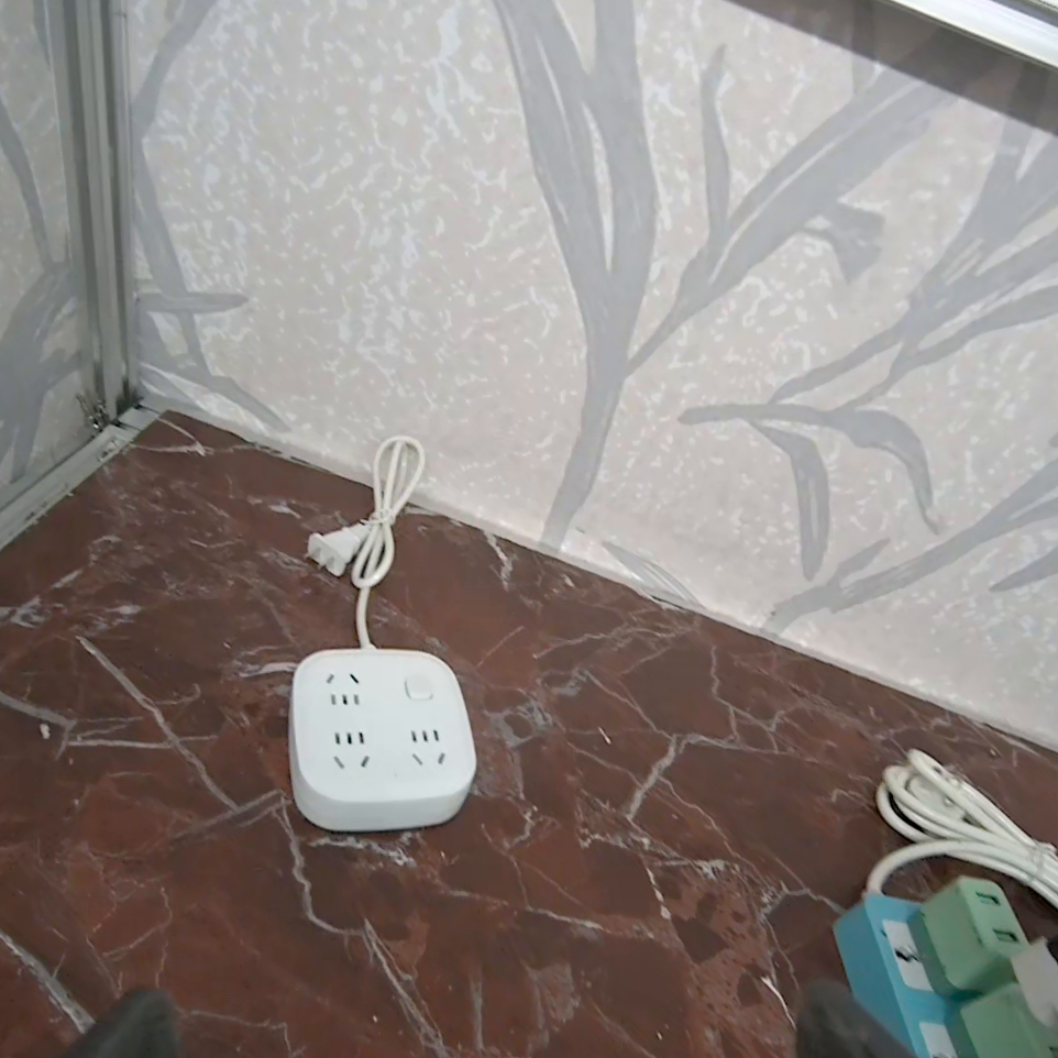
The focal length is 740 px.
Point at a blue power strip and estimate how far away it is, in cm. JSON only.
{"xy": [889, 979], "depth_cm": 38.7}
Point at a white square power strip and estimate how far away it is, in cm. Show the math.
Position in the image: (383, 740)
Opposite edges: (289, 740), (471, 740)
Span in the image = 471 - 289 = 182 px
Physical span ≈ 9.9 cm
Depth = focal length × physical span / span in the image = 740 × 9.9 / 182 = 40.3 cm
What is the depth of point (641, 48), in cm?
44.0
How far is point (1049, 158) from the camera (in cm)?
42.8
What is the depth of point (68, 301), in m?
0.57
